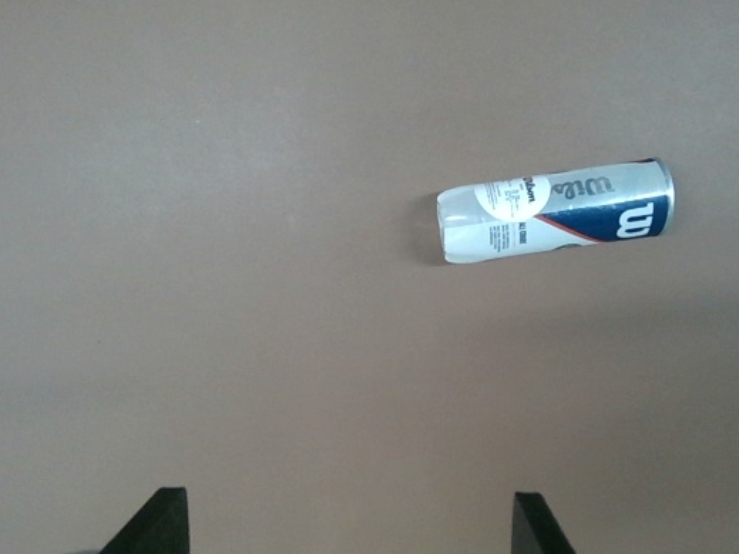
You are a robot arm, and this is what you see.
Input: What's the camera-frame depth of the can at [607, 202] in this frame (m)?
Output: Along the camera's viewing axis, the can at [607, 202] is 0.503 meters out.
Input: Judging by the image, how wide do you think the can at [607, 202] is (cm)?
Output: The estimated width of the can at [607, 202] is 7.1 centimeters.
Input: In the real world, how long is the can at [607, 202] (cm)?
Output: At its longest, the can at [607, 202] measures roughly 21.4 centimeters.
